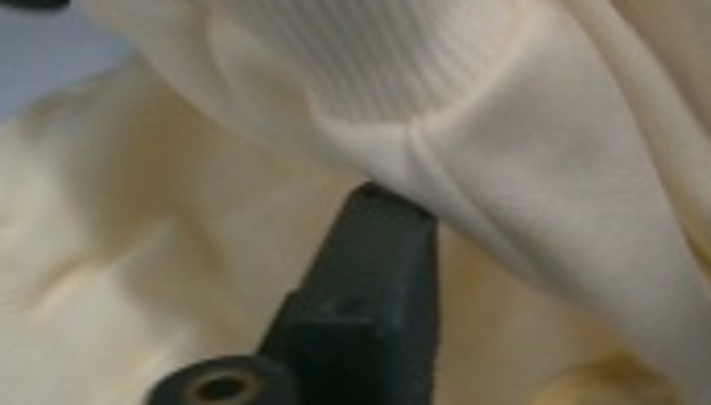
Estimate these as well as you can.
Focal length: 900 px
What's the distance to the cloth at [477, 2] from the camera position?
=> approximately 3.4 inches
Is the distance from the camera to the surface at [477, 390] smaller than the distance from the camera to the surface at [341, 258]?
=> no
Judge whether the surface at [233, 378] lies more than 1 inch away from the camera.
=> yes
